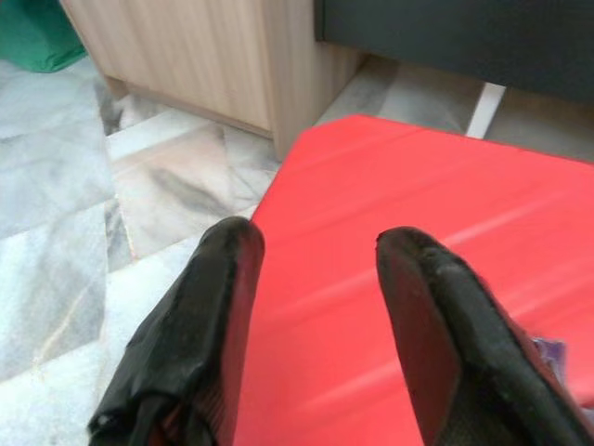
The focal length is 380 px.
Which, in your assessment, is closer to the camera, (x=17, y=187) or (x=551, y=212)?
(x=551, y=212)

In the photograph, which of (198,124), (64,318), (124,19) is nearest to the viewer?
(64,318)

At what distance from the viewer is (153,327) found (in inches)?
2.41

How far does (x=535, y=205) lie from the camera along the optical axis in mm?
232

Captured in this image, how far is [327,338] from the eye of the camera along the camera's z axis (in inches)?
7.35

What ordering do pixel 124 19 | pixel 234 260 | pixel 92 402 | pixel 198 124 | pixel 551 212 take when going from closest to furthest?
pixel 234 260, pixel 551 212, pixel 92 402, pixel 124 19, pixel 198 124

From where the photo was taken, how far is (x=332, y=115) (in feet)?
3.17

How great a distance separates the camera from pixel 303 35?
28.81 inches

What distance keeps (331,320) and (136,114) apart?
1.00 m

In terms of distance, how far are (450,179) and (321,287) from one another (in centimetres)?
11.9

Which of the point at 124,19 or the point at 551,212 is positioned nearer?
the point at 551,212

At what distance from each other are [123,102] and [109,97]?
0.06 m

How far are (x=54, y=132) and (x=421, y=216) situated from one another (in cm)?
108.9

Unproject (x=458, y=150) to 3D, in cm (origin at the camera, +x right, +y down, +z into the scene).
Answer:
(11.8, -5.0, 26.6)

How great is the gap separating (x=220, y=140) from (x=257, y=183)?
0.18 m

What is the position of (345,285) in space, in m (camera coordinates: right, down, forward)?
(0.028, 0.036, 0.204)

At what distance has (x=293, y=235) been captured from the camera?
226 millimetres

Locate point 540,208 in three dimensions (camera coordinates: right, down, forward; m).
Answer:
(0.155, -0.007, 0.231)

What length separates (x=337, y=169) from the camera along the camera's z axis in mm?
260

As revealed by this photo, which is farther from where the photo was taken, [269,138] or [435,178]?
[269,138]

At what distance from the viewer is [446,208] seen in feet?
0.77

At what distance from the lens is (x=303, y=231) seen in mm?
228

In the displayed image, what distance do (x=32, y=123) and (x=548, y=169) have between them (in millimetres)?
1221
